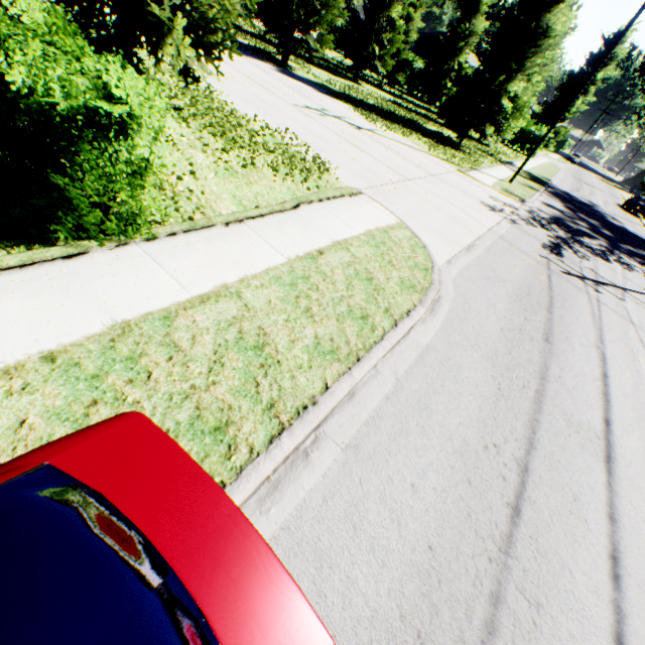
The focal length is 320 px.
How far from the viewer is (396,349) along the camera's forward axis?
4.79m

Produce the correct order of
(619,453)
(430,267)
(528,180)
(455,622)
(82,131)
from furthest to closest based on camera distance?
(528,180)
(430,267)
(619,453)
(82,131)
(455,622)

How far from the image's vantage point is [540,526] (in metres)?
3.55

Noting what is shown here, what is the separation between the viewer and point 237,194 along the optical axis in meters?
6.28

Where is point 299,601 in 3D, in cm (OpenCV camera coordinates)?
(-10, 127, 147)

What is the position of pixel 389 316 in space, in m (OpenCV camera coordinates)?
(1.06, -0.09, 5.08)

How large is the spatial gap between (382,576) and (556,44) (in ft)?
116

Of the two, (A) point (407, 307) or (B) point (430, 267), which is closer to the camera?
(A) point (407, 307)

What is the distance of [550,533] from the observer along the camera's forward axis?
11.6 feet

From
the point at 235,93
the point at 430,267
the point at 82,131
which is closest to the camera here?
the point at 82,131

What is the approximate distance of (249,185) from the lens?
6699mm

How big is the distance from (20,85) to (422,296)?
18.7 ft

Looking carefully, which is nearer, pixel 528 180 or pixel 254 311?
pixel 254 311

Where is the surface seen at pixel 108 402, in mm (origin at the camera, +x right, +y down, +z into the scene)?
(-1817, 680, 2736)

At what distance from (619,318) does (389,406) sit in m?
9.40

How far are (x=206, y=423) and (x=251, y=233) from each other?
340 cm

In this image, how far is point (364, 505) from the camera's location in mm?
3029

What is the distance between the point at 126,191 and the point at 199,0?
600 centimetres

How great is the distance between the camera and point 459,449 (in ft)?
12.8

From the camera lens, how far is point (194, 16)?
6.58 metres

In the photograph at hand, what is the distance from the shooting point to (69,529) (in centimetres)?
125

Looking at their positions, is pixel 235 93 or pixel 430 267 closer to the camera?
pixel 430 267

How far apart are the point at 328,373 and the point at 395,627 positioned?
226cm
